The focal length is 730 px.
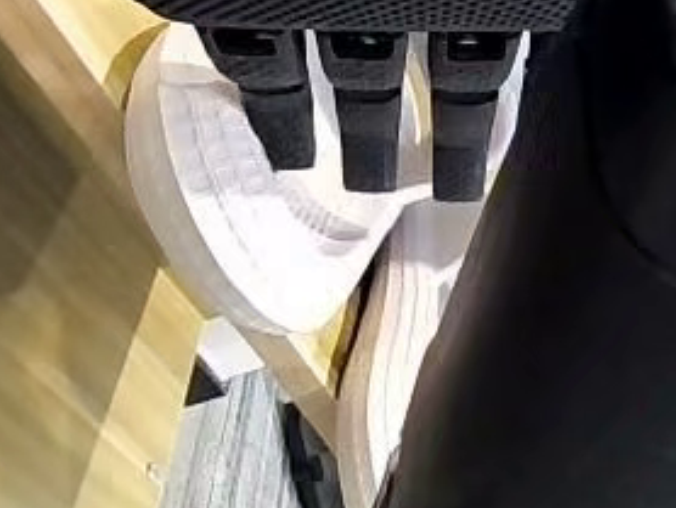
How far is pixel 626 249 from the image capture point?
0.201 ft

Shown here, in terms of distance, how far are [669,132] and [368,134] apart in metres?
0.117

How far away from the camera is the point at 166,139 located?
7.79 inches

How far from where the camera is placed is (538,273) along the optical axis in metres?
0.068

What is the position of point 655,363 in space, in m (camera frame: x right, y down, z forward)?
(0.029, 0.010, 0.065)

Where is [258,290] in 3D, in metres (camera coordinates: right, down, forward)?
(-0.022, 0.010, 0.221)

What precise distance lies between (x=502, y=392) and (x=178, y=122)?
0.146 m

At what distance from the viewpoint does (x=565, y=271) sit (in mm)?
66

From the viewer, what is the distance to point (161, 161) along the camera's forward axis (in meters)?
0.201

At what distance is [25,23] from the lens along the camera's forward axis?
0.641 feet

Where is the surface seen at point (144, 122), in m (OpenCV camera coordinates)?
(-0.050, -0.035, 0.200)

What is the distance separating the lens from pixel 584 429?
7.2 centimetres

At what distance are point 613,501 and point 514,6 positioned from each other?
0.051 metres

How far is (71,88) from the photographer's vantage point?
207mm

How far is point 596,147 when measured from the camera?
0.059 metres
